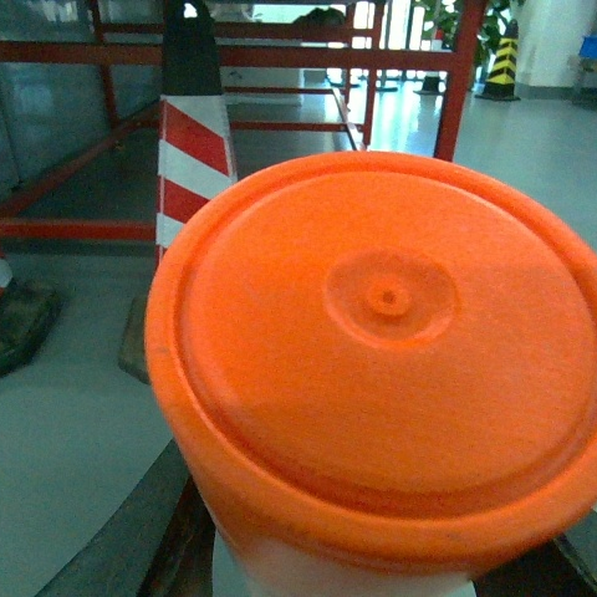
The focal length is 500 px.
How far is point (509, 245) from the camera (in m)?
0.063
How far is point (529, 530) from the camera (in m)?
0.063
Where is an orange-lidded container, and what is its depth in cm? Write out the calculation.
Position in the image: (394, 350)
Opposite edges: (290, 160), (499, 563)
Span in the image = sqrt((499 - 290)^2 + (563 - 160)^2) = 454 px
Actual span: about 6.0 cm
Distance from the camera = focal length * actual span / span in the image = 500 * 6.0 / 454 = 6.6 cm
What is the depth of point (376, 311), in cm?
6.2
